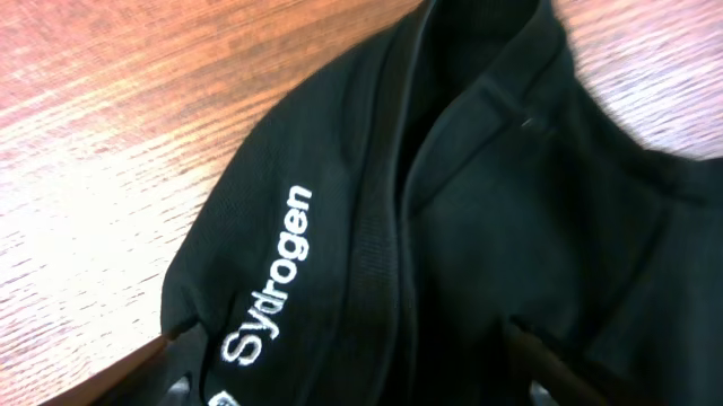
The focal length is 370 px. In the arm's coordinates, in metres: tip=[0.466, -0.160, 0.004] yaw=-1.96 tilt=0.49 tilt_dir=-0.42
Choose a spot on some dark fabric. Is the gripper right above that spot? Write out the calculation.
Dark fabric: at (493, 210)
Spot straight below the gripper: (358, 329)
Gap right in the image ≈ 0.039 m
Gap up in the image ≈ 0.032 m
Image right, in the arm's axes = (cos(yaw), sin(yaw)) = (cos(-1.96), sin(-1.96)) = (-0.379, -0.925)
Image up, in the arm's axes = (-sin(yaw), cos(yaw)) = (0.925, -0.379)
Move = gap right × image right + gap up × image up = 0.039 × (-0.379, -0.925) + 0.032 × (0.925, -0.379) = (0.015, -0.048) m
Target = tip + move = (0.466, -0.160) + (0.015, -0.048) = (0.481, -0.208) m
Distance to move = √(0.015² + (-0.048)²) = 0.050 m
Lined up (within 0.02 m)? 0.050 ≥ 0.02, so no
